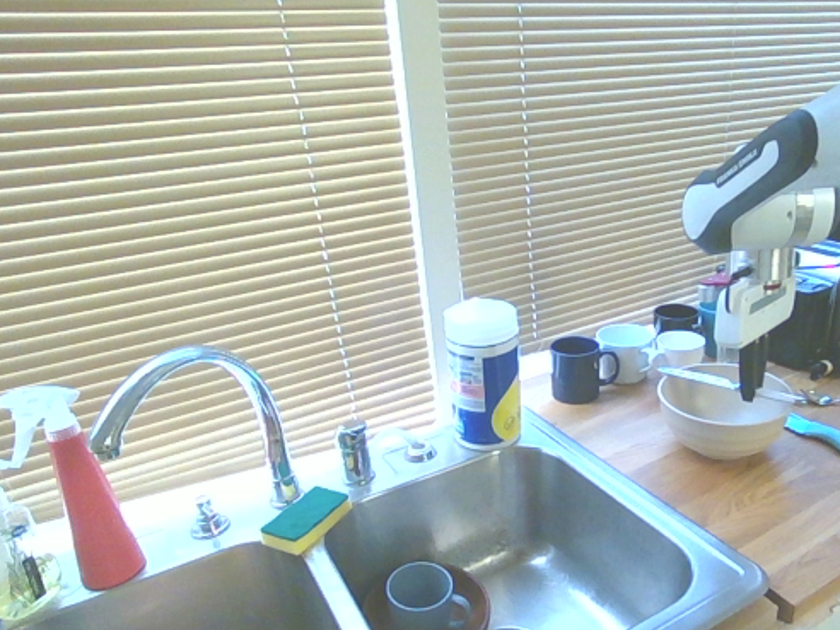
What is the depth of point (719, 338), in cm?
86.6
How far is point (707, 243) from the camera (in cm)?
77.8
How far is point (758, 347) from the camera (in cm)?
92.9
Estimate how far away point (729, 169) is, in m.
0.706
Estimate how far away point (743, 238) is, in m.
0.772
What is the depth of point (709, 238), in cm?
77.0
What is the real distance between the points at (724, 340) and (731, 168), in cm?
24.2
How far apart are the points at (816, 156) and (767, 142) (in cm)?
5.9
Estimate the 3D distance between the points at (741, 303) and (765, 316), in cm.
8.9
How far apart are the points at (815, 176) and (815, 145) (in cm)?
3.0
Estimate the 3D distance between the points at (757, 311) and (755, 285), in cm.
3.5
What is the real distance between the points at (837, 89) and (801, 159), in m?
0.063
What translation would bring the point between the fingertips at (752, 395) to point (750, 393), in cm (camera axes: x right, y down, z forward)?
-0.7, -0.3, -1.2
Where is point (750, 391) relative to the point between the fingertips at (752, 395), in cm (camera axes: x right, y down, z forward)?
-0.7, -0.6, -1.3
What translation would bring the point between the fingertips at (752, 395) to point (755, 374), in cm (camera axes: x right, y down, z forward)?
-0.6, -3.0, -3.0
